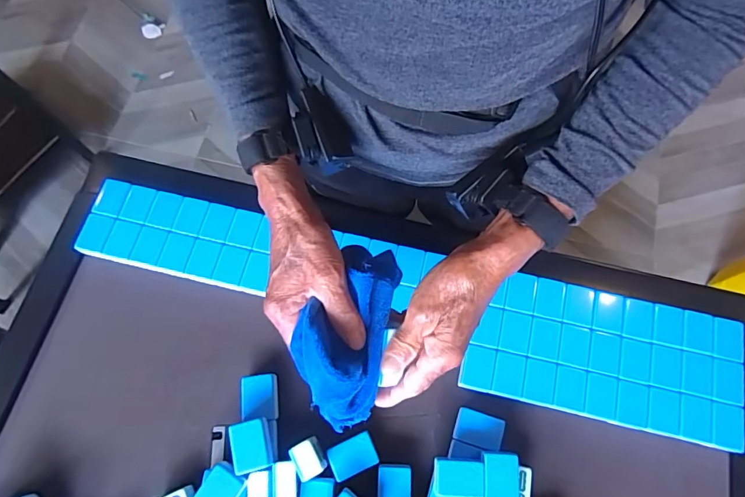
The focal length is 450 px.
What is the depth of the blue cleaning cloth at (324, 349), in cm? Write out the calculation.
Edge pixels: (361, 246), (324, 419)
True size ~ 15.0 cm
Apparent size = sqrt((361 - 324)**2 + (419 - 246)**2) = 177 px
Distance = focal length * true size / apparent size = 450 * 15.0 / 177 = 38.1 cm
